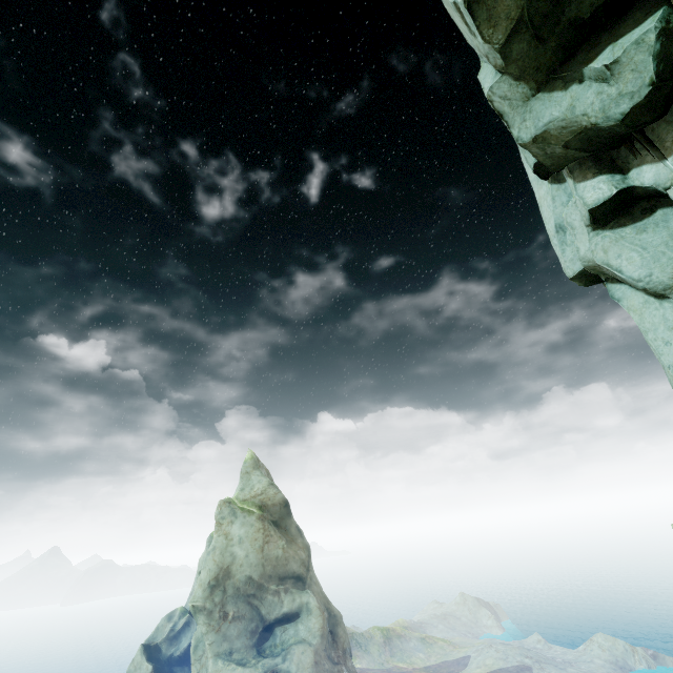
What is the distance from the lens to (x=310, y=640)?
3316 cm

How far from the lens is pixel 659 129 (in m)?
5.11

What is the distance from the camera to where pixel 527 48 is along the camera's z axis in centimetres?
547

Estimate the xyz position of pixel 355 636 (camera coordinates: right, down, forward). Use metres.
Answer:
(3.42, 52.81, 59.19)

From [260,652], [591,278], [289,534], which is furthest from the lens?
[289,534]

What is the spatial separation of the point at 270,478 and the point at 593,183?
167 ft

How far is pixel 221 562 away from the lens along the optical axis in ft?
121

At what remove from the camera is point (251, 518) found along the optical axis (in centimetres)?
4031

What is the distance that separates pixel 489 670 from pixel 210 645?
40612 mm

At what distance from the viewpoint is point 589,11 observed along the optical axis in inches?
191

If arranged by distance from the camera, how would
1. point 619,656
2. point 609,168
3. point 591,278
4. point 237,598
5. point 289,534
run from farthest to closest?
point 619,656 → point 289,534 → point 237,598 → point 591,278 → point 609,168

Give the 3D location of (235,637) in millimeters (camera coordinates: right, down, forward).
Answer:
(-10093, 29965, 33469)

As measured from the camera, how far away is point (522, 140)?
6.30m

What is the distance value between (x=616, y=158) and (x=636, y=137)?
467 mm

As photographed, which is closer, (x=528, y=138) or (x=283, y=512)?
(x=528, y=138)

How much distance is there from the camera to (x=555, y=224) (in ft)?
26.3

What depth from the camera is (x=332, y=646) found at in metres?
34.5

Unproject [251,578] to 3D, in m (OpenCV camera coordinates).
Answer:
(-9.11, 26.09, 36.22)

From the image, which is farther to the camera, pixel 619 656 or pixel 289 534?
pixel 619 656

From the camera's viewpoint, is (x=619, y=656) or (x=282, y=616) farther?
(x=619, y=656)

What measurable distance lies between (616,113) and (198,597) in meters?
46.6

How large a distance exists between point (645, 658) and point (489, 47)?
269ft

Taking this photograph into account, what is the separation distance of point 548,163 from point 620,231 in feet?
6.37
